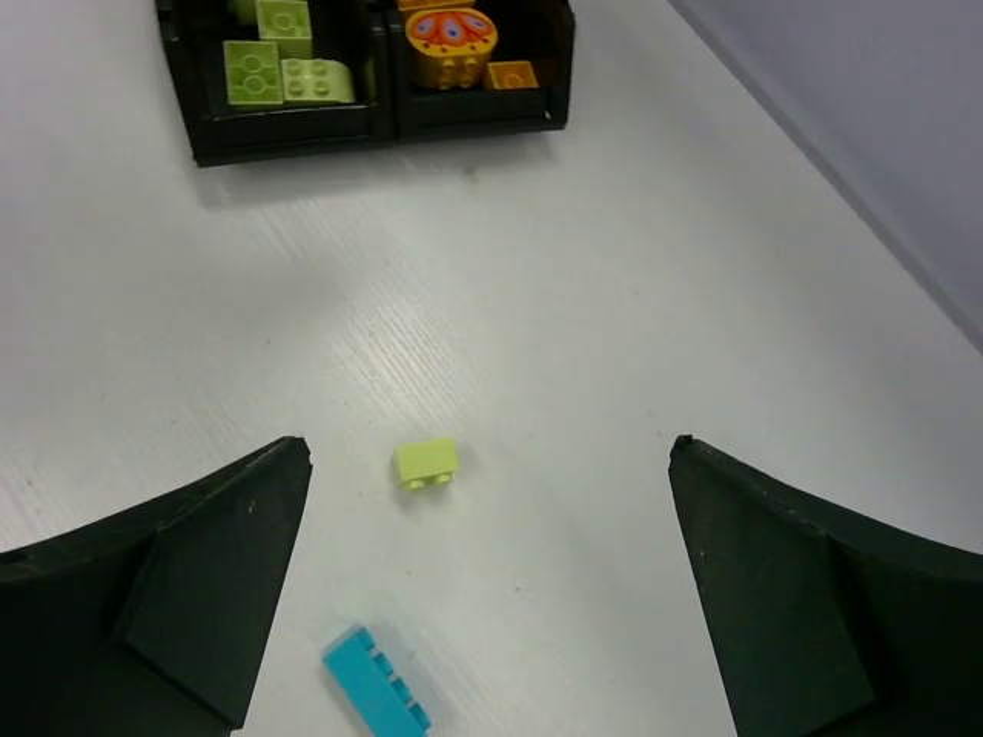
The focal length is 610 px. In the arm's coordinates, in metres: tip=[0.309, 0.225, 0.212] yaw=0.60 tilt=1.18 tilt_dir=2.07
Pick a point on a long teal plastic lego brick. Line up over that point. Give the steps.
Long teal plastic lego brick: pixel (380, 697)
Where the gripper would land: (401, 514)
Error right in the image ≈ -0.009 m
Error up in the image ≈ -0.088 m
Image right, in the arm's axes = (cos(yaw), sin(yaw)) = (cos(0.60), sin(0.60)) = (0.825, 0.565)
Image up, in the arm's axes = (-sin(yaw), cos(yaw)) = (-0.565, 0.825)
Move = error right * image right + error up * image up = -0.009 * (0.825, 0.565) + (-0.088) * (-0.565, 0.825) = (0.042, -0.078) m
Goal = tip + move = (0.309, 0.225) + (0.042, -0.078) = (0.351, 0.147) m
Length of the move = sqrt(0.042^2 + (-0.078)^2) = 0.089 m
Lined up to begin with (within 0.02 m)? 0.089 >= 0.02, so no
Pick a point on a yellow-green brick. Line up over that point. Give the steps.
Yellow-green brick: pixel (427, 461)
Where the gripper would land: (401, 514)
Error right in the image ≈ 0.010 m
Error up in the image ≈ 0.027 m
Image right, in the arm's axes = (cos(yaw), sin(yaw)) = (cos(0.60), sin(0.60)) = (0.825, 0.565)
Image up, in the arm's axes = (-sin(yaw), cos(yaw)) = (-0.565, 0.825)
Move = error right * image right + error up * image up = 0.010 * (0.825, 0.565) + 0.027 * (-0.565, 0.825) = (-0.007, 0.028) m
Goal = tip + move = (0.309, 0.225) + (-0.007, 0.028) = (0.302, 0.253) m
Length of the move = sqrt((-0.007)^2 + 0.028^2) = 0.029 m
Lined up to begin with (within 0.02 m)? 0.029 >= 0.02, so no
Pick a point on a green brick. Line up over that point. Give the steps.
Green brick: pixel (251, 62)
Where the gripper would land: (401, 514)
Error right in the image ≈ -0.109 m
Error up in the image ≈ 0.272 m
Image right, in the arm's axes = (cos(yaw), sin(yaw)) = (cos(0.60), sin(0.60)) = (0.825, 0.565)
Image up, in the arm's axes = (-sin(yaw), cos(yaw)) = (-0.565, 0.825)
Move = error right * image right + error up * image up = -0.109 * (0.825, 0.565) + 0.272 * (-0.565, 0.825) = (-0.244, 0.163) m
Goal = tip + move = (0.309, 0.225) + (-0.244, 0.163) = (0.065, 0.388) m
Length of the move = sqrt((-0.244)^2 + 0.163^2) = 0.293 m
Lined up to begin with (within 0.02 m)? 0.293 >= 0.02, so no
